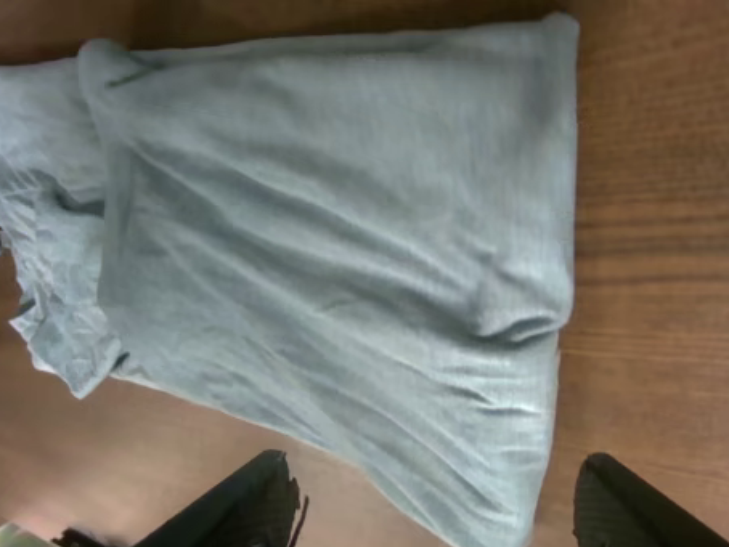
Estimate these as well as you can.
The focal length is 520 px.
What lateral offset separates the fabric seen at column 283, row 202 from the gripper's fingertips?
6.4cm to the left, approximately.

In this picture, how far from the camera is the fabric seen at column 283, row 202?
Close to 21.8cm.

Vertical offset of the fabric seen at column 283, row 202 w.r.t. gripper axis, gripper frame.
The fabric seen at column 283, row 202 is 1.3cm up.

